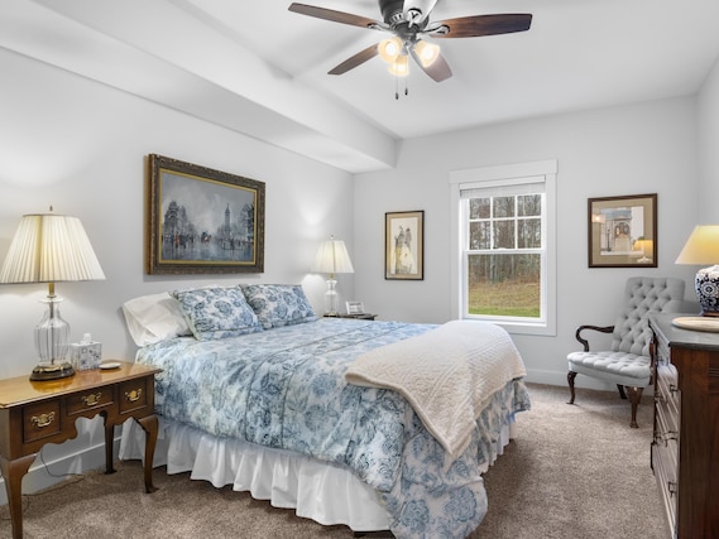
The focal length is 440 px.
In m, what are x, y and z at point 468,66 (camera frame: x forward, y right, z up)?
(3.38, 0.84, 1.57)

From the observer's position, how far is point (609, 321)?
13.9ft

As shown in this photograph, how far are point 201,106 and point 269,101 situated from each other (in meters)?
0.50

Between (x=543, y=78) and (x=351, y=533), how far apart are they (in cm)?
356

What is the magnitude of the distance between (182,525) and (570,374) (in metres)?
3.23

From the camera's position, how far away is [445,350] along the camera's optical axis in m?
2.27

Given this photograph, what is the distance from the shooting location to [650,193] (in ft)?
13.3

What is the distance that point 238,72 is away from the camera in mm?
3071

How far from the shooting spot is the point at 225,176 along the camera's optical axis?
3.69m

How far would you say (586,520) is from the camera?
2.12m

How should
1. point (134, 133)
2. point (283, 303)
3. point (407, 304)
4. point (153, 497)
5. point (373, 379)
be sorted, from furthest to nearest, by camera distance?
1. point (407, 304)
2. point (283, 303)
3. point (134, 133)
4. point (153, 497)
5. point (373, 379)

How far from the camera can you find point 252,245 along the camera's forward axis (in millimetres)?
4009

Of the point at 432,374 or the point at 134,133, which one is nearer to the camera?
the point at 432,374

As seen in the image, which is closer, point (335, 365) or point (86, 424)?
point (335, 365)

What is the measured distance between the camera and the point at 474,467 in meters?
2.04

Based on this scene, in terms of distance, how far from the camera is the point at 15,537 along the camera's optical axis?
189cm

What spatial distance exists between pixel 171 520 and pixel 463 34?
2938 mm

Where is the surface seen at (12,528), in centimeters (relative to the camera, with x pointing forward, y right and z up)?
(200, -156, -116)

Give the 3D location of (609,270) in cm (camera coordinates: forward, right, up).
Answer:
(422, 242, -1)

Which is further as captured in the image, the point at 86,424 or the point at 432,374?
the point at 86,424

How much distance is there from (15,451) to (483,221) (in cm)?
440

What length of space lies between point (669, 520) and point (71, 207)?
139 inches

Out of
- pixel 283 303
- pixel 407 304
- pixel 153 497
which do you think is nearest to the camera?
pixel 153 497
